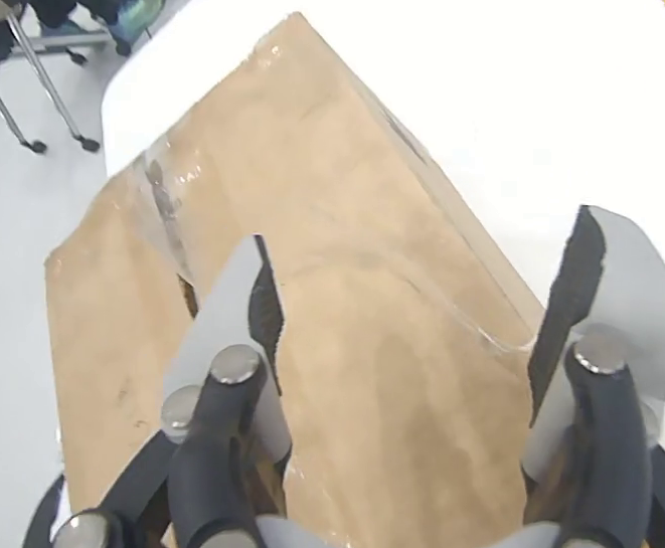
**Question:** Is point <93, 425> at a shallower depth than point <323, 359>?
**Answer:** No

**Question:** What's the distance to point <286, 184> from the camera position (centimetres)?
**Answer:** Approx. 22.2 cm

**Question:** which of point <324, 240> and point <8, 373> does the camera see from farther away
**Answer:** Point <8, 373>

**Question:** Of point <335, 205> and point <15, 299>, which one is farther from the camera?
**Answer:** Point <15, 299>

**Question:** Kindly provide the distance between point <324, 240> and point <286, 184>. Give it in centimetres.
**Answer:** Approx. 3.9 cm

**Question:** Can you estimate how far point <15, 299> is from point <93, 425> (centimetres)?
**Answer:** Approx. 218.0 cm

